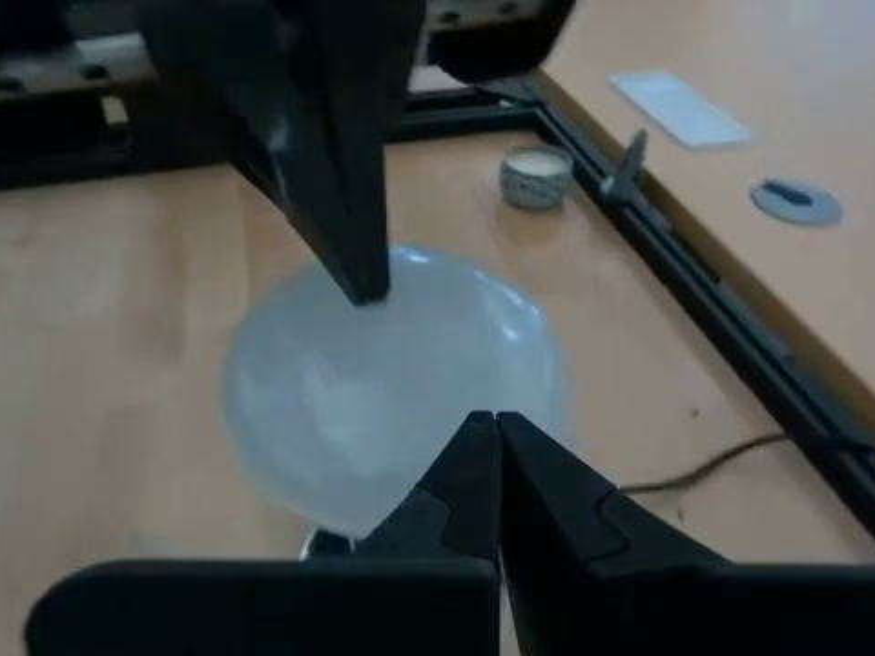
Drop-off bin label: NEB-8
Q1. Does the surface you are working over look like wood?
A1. Yes, it looks like light-coloured wood.

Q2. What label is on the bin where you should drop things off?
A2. The drop-off bin is labelled NEB-8.

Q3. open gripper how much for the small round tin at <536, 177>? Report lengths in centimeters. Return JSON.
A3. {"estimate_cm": 6.0}

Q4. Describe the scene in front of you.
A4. A pale, round, shiny dish sits on a light wooden tabletop, with dark gripper parts in front of it and another dark robotic part reaching in from above. Behind it is a small round container with a patterned side, and a black rail runs along the table. Beyond the rail, a white rectangular item and a flat grey disc lie on another wooden surface.

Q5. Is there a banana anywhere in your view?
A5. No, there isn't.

